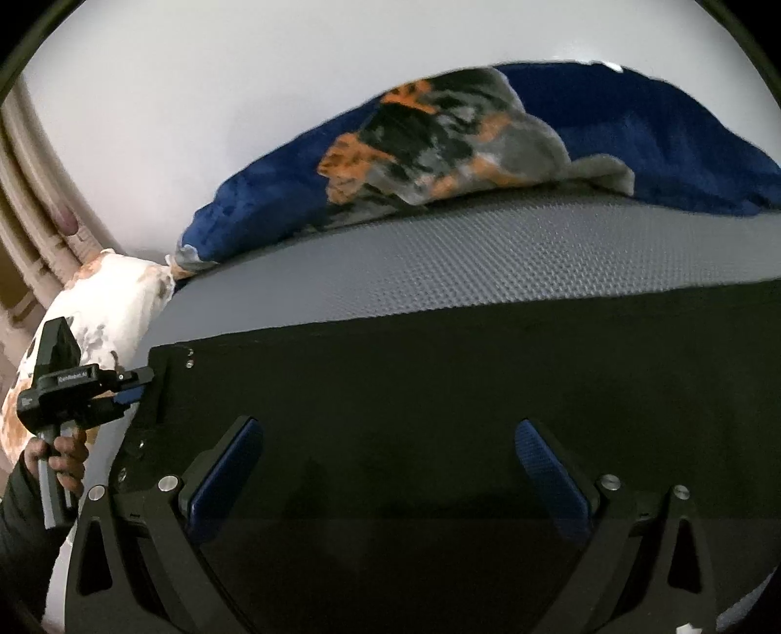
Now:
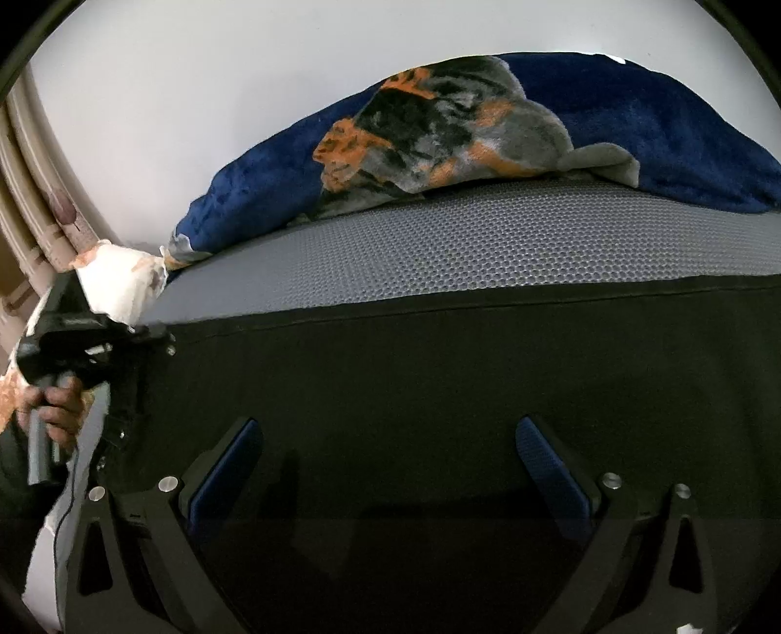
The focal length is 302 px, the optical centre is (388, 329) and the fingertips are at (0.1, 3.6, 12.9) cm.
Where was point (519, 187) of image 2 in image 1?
[518, 197]
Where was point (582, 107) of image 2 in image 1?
[579, 121]
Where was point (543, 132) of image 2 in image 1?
[541, 146]
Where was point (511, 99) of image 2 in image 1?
[510, 113]
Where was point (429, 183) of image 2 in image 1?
[431, 196]
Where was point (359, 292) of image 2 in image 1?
[369, 306]
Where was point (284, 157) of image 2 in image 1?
[289, 170]
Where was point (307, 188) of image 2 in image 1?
[313, 201]
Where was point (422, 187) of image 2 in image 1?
[426, 199]
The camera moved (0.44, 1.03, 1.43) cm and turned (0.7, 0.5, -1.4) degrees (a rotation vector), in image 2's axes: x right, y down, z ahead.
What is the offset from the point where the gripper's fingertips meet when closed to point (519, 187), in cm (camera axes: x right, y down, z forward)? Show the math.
In image 1: (518, 197)
Lens distortion: too large to triangulate
Depth by eye ~ 22.4 cm
Right of the camera ~ 11.4 cm
Down from the camera ~ -12.4 cm
From the fingertips = (right, down, depth) - fingertips = (11.4, -12.4, 22.4) - (0.1, 3.6, 12.9) = (11.3, -16.0, 9.5) cm
Would closing now pinch that exact spot? no
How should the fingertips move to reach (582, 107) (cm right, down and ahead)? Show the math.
In image 1: (579, 121)
Lens distortion: too large to triangulate
Depth by eye ~ 14.2 cm
Right of the camera ~ 14.5 cm
Down from the camera ~ -16.6 cm
From the fingertips = (right, down, depth) - fingertips = (14.5, -16.6, 14.2) - (0.1, 3.6, 12.9) = (14.4, -20.2, 1.3) cm
Would closing now pinch that exact spot? no
